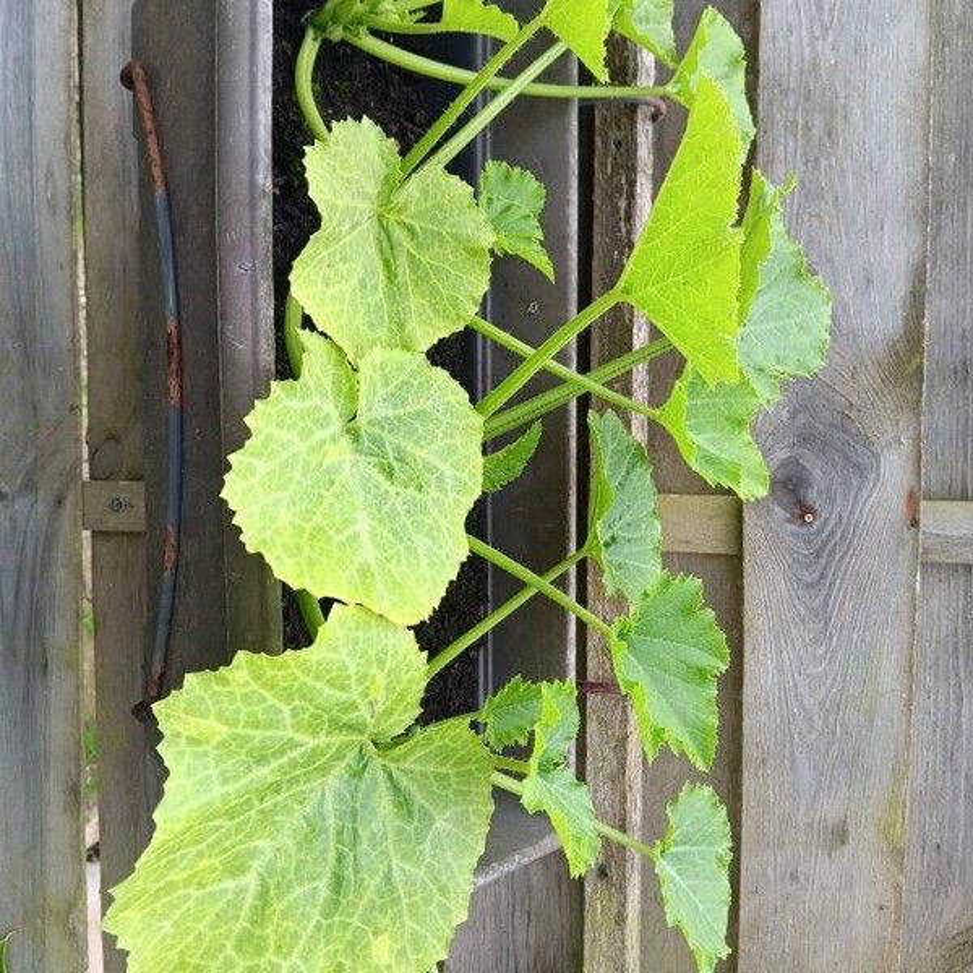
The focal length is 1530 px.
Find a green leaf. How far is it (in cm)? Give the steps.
Position in the image: (696, 242)
Edge pixels: (699, 372), (702, 77)
Span in pixels = √((702 - 699)² + (372 - 77)²) = 295 px
Physical span ≈ 19.0 cm
Distance = focal length · physical span / span in pixels = 1530 · 19.0 / 295 = 98.5 cm
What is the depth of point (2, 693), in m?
1.38
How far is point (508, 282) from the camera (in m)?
1.35
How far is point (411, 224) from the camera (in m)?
1.03
